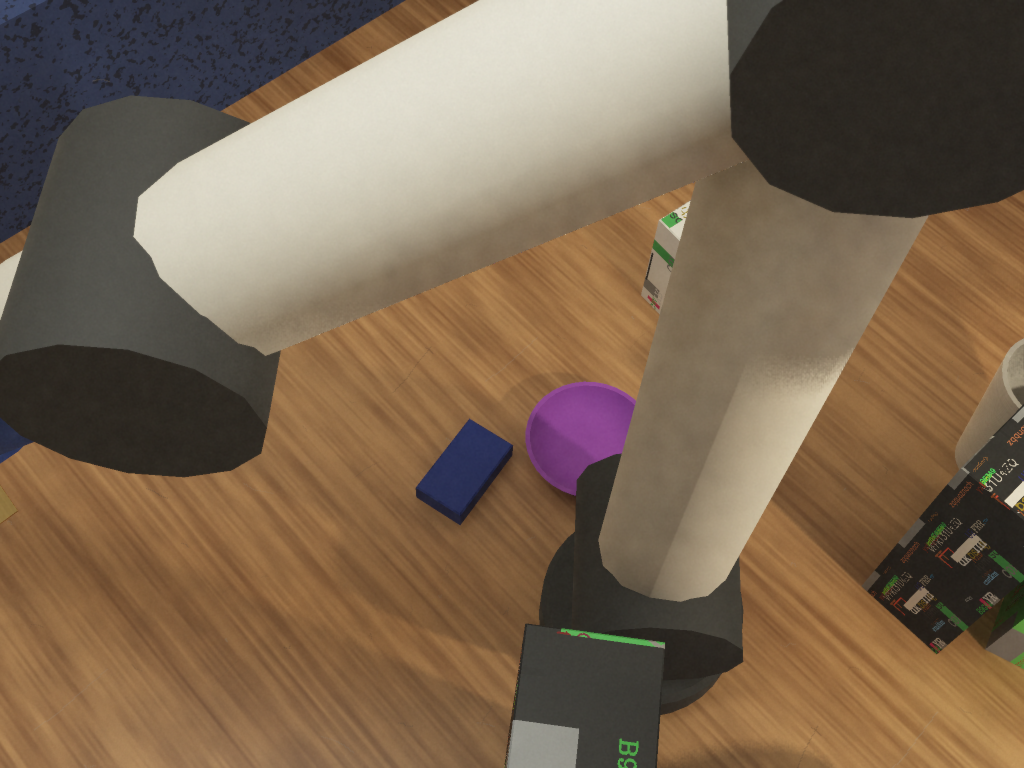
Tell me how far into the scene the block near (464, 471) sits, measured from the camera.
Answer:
76.5 centimeters
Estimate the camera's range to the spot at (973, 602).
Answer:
66.9 centimeters
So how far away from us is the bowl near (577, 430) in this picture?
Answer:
79.8 centimeters
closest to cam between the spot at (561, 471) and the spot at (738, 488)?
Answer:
the spot at (738, 488)
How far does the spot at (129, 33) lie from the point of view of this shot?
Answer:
81.1 centimeters
